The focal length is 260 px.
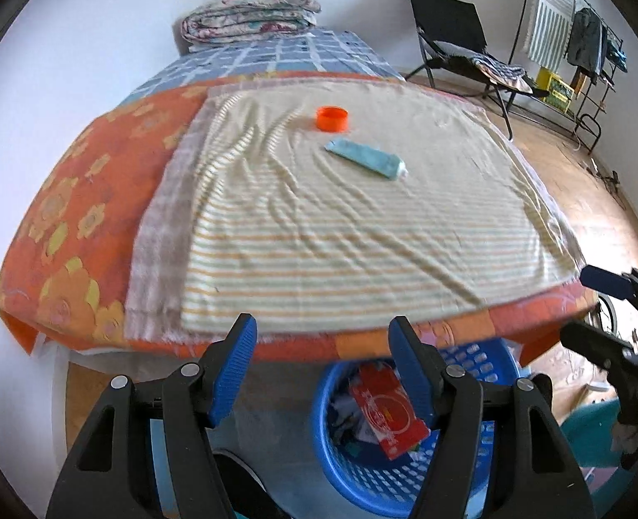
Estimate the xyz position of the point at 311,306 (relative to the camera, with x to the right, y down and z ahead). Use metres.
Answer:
(-0.006, 0.038, 0.205)

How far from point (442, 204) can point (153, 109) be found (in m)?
0.627

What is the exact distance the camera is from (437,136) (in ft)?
1.158

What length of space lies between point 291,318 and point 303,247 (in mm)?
66

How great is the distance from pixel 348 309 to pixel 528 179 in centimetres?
41.8

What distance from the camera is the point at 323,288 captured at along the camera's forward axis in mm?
214

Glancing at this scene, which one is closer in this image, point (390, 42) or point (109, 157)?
point (109, 157)

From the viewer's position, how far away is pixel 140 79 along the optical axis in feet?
2.173

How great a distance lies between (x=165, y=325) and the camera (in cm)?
19.2

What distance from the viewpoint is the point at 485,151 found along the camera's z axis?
35.1cm

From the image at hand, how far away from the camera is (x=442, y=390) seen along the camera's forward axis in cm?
6.6

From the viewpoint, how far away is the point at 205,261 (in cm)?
21.6

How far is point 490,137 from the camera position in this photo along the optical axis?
0.389m

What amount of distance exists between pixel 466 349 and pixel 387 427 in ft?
0.505

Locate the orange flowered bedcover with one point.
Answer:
(69, 207)

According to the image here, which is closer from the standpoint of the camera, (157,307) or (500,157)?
(157,307)

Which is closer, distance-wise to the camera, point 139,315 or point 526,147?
point 139,315

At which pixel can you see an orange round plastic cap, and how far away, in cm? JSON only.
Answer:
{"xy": [332, 118], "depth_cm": 31.2}

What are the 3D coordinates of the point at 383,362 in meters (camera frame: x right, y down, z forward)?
(0.099, 0.160, 0.369)
